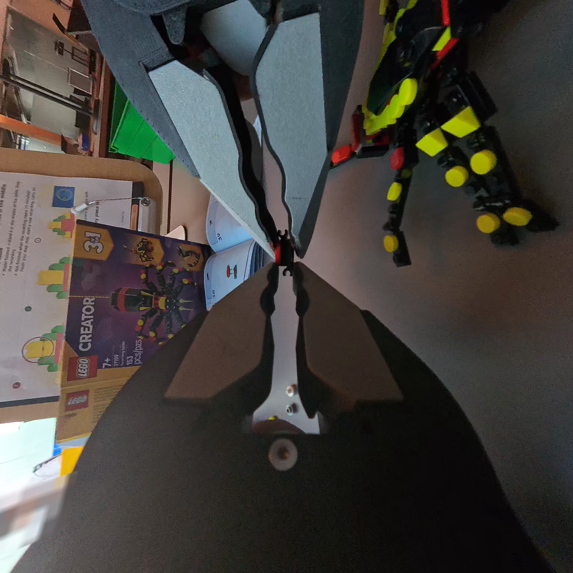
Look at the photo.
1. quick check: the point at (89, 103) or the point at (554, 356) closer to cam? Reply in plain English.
It's the point at (554, 356).
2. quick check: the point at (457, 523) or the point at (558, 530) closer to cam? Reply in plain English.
It's the point at (457, 523).
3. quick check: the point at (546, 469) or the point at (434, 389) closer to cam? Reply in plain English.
It's the point at (434, 389).
